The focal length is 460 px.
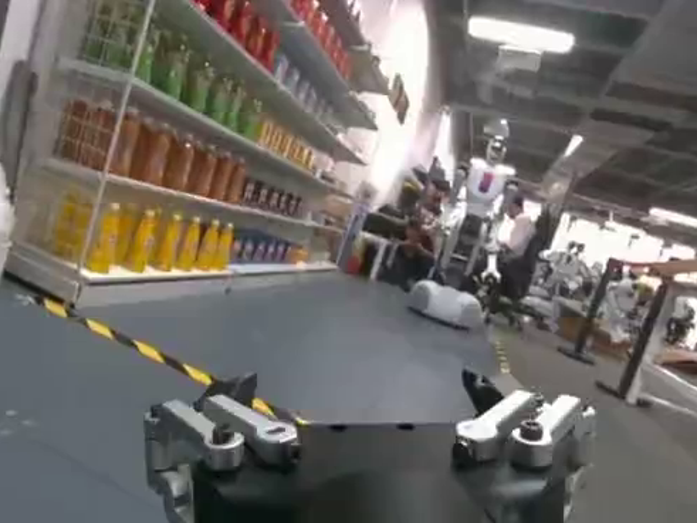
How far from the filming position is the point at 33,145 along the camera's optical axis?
58.96 inches

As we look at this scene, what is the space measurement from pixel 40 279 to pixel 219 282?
3.164ft

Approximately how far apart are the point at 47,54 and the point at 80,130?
0.791 feet

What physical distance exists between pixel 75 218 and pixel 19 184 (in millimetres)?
209

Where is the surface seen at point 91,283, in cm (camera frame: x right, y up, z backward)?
(-87.7, -7.5, -155.0)

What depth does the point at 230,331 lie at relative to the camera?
1.789 m

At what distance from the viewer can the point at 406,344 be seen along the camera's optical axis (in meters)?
2.652

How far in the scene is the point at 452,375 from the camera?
2282 mm

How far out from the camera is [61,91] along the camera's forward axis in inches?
59.15

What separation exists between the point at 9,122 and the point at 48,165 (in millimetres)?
164

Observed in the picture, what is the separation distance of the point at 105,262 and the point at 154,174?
0.382 metres

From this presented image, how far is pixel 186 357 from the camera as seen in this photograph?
136.4 cm

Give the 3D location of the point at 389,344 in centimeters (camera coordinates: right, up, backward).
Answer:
(22.1, -44.9, -251.0)

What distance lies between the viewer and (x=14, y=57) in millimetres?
1412

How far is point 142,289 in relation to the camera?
180.5 cm

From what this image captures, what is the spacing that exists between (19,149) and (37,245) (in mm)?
315

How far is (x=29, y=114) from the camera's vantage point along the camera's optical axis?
4.859 ft

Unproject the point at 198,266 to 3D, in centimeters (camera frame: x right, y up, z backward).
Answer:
(-72.2, -2.4, -220.1)
